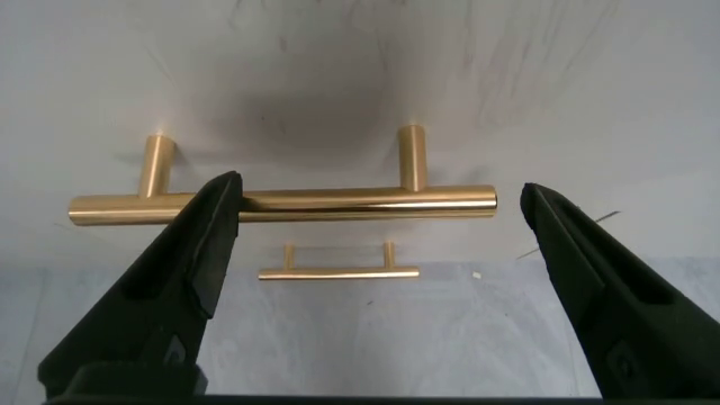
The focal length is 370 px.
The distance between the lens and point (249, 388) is 46.7 cm.
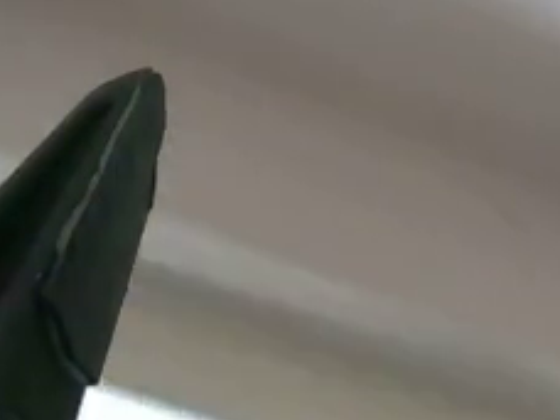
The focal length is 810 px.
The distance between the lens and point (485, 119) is 32.4 cm.
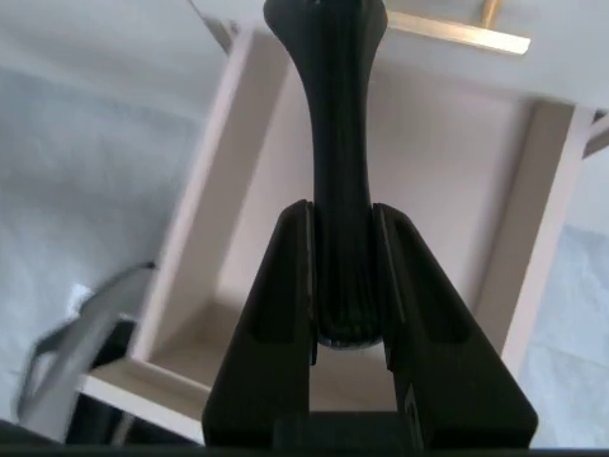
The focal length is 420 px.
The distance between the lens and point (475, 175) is 52.0 cm.
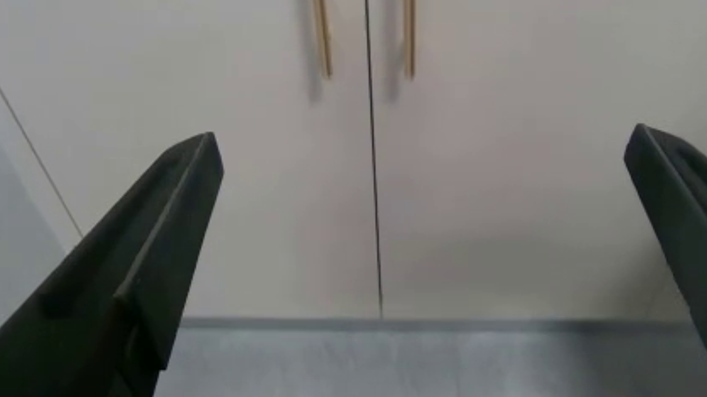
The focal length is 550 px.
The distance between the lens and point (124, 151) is 62.4 cm.
